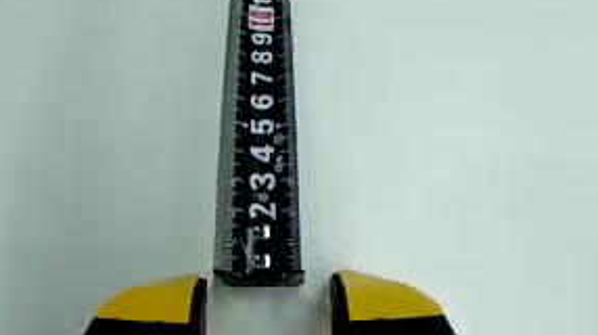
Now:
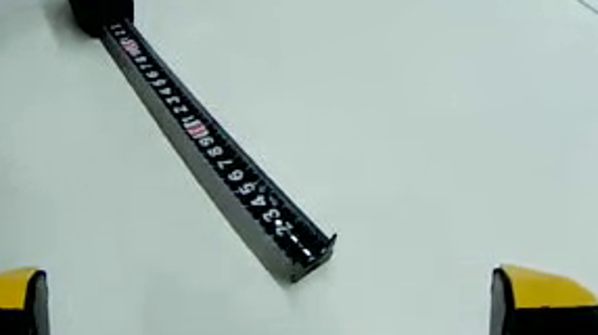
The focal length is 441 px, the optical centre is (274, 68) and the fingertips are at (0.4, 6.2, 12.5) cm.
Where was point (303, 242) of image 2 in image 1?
[270, 245]
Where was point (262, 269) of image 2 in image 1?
[210, 241]
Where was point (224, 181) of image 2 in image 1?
[240, 102]
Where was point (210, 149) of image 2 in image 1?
[257, 51]
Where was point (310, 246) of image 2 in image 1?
[275, 256]
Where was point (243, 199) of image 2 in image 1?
[243, 140]
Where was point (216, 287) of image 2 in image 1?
[144, 229]
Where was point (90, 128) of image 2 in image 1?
out of view
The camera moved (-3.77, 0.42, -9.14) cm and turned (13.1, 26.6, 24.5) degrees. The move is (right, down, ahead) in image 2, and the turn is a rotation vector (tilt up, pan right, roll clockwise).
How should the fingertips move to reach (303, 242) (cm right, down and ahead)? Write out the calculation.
Match in image 1: (270, 245)
Lens distortion: small
With the camera's turn undone = (270, 245) rotated by (-13.1, -26.6, -24.5) degrees = (161, 426)
Parallax in y = 426 − 242 = 184 px
Pixels from centre = 426 − 68 = 358 px
Depth = (focal length × move down − pixels from centre × move ahead) ÷ parallax = (441 × 0.42 − 358 × (-9.14)) ÷ 184 = (185.22 − (-3272.12)) ÷ 184 = 3457.34 ÷ 184 = 18.8 cm
Right of the camera ≈ 1.3 cm
Down from the camera ≈ 7.9 cm
From the fingertips = (right, down, depth) − fingertips = (1.3, 7.9, 18.8) − (0.4, 6.2, 12.5) = (0.9, 1.7, 6.3) cm
Between the fingers? no
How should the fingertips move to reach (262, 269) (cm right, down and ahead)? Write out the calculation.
Match in image 1: (210, 241)
Lens distortion: significant, but it mostly cancels in the depth
With the camera's turn undone = (210, 241) rotated by (-13.1, -26.6, -24.5) degrees = (85, 479)
Parallax in y = 479 − 269 = 210 px
Pixels from centre = 479 − 68 = 411 px
Depth = (focal length × move down − pixels from centre × move ahead) ÷ parallax = (441 × 0.42 − 411 × (-9.14)) ÷ 210 = (185.22 − (-3756.54)) ÷ 210 = 3941.76 ÷ 210 = 18.8 cm
Right of the camera ≈ -0.5 cm
Down from the camera ≈ 9.2 cm
From the fingertips = (right, down, depth) − fingertips = (-0.5, 9.2, 18.8) − (0.4, 6.2, 12.5) = (-0.9, 3.0, 6.3) cm
Between the fingers? no
